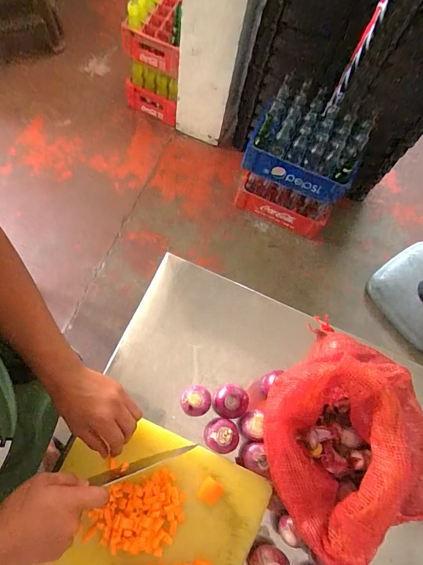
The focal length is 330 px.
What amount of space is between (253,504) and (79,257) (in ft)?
4.233

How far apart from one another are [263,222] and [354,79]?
55.4cm

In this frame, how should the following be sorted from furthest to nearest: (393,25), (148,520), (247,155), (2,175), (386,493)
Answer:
(2,175)
(247,155)
(393,25)
(148,520)
(386,493)

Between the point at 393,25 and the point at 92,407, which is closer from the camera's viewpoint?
the point at 92,407

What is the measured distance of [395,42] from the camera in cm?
117.6

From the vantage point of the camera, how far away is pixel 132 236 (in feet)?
4.909

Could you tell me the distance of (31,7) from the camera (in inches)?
65.79

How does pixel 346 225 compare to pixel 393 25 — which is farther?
pixel 346 225

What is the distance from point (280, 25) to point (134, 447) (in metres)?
1.351

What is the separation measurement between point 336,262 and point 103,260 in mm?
1004

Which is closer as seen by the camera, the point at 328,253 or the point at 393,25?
the point at 393,25

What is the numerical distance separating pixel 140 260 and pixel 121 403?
1096 millimetres

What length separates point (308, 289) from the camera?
1.597 m

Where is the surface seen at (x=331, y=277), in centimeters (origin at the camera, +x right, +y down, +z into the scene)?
(51.0, 0.1, 155.3)

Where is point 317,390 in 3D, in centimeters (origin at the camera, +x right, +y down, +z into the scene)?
(13.3, 14.2, 42.6)

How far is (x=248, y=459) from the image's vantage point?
482 millimetres

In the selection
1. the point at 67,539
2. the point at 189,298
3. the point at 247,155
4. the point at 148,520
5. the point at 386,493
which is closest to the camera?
the point at 67,539

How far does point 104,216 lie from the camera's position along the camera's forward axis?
155.2cm

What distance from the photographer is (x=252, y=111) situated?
1.615 m

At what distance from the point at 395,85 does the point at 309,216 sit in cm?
46.1

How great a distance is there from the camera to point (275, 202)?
1519 millimetres

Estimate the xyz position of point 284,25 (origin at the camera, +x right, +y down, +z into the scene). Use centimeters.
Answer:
(21.4, -78.9, 125.7)

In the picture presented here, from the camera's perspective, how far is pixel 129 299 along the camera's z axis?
1.373 m
